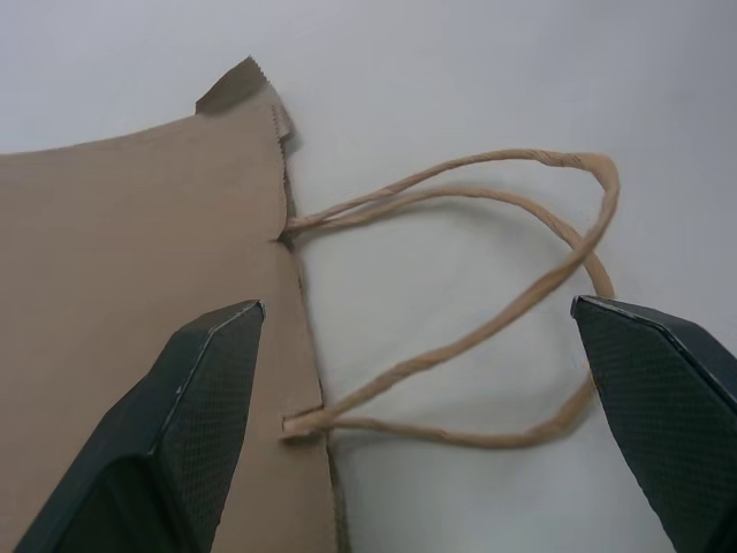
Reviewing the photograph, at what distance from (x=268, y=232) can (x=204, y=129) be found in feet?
0.28

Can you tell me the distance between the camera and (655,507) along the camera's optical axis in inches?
2.92

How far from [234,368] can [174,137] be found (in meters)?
0.17

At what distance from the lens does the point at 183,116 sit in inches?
8.85

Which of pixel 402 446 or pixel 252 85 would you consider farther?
pixel 252 85

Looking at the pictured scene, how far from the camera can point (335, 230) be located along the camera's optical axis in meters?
0.16

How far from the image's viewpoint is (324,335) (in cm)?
13.8

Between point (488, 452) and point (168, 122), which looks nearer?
point (488, 452)

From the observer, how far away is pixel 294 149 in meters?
0.19

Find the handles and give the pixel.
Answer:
[462, 346]

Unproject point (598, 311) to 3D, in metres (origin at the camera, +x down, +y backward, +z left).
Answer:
(0.007, -0.091, -0.047)

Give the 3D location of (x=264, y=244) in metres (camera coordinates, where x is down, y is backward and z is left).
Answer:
(-0.012, -0.159, 0.036)

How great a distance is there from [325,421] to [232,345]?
0.149ft

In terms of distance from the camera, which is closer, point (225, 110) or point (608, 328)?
point (608, 328)

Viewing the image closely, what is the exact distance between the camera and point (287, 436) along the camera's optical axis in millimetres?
118

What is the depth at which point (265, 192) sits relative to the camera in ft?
0.57

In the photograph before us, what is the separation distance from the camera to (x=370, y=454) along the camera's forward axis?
0.380 ft

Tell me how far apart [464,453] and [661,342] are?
0.182 ft
